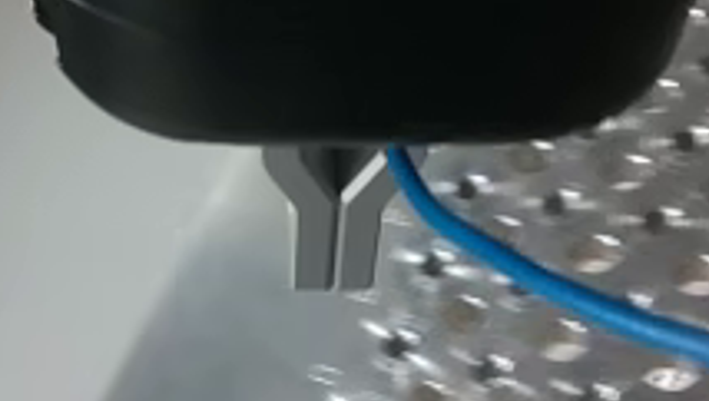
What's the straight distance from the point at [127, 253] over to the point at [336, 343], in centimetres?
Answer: ~95.1 centimetres
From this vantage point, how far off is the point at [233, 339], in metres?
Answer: ~0.224 metres
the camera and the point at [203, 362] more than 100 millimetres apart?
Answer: Yes
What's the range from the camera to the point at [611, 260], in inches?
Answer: ~8.2 inches
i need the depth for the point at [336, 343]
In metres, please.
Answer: ~0.215 metres
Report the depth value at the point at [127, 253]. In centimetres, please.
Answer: ~113.1 centimetres
